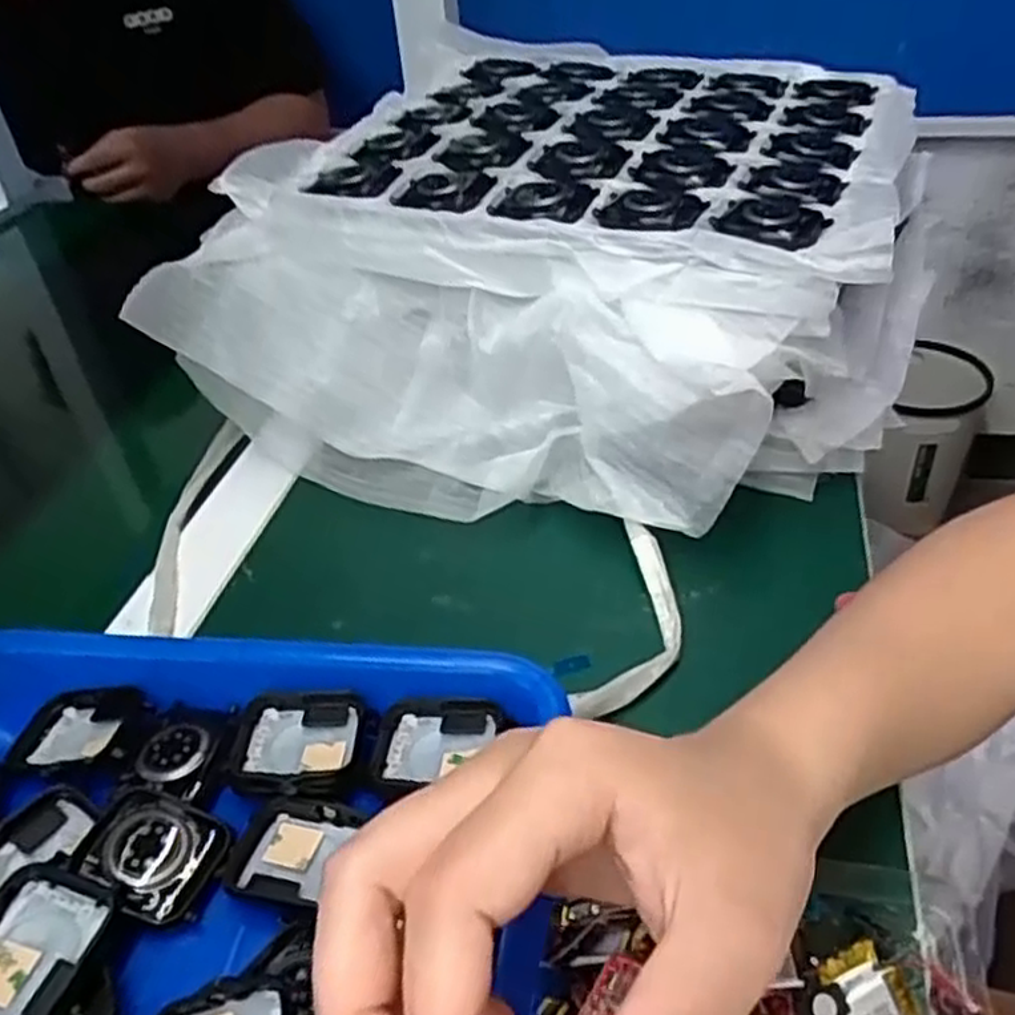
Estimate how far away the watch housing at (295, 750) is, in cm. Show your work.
Endpoints: (232, 744), (359, 744)
Actual span ≈ 4.4 cm
Span in pixels = 359 − 232 = 127 px
Focal length ≈ 890 px
Distance = focal length × actual span / span in pixels = 890 × 4.4 / 127 = 30.8 cm
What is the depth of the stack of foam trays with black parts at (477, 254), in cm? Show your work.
Endpoints: (126, 299), (908, 370)
Actual span ≈ 43.0 cm
Span in pixels = √((908 − 126)² + (370 − 299)²) = 785 px
Distance = focal length × actual span / span in pixels = 890 × 43.0 / 785 = 48.8 cm
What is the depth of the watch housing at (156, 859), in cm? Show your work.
Endpoints: (98, 823), (207, 888)
Actual span ≈ 3.9 cm
Span in pixels = √((207 − 98)² + (888 − 823)²) = 127 px
Distance = focal length × actual span / span in pixels = 890 × 3.9 / 127 = 27.3 cm
